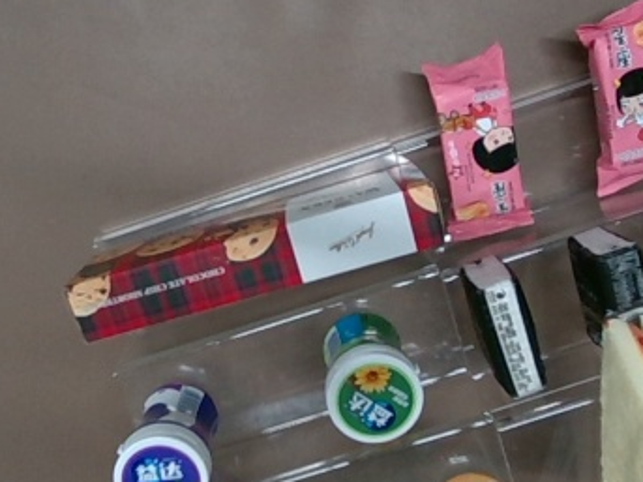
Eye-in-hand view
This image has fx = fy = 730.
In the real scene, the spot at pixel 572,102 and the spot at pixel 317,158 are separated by 0.192 m, point to point.
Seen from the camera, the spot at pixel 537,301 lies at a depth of 0.534 m.
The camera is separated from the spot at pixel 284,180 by 0.542 m.
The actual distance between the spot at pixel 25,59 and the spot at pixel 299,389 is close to 0.314 m.
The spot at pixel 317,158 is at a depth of 0.542 m.
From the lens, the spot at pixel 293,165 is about 0.542 m away.
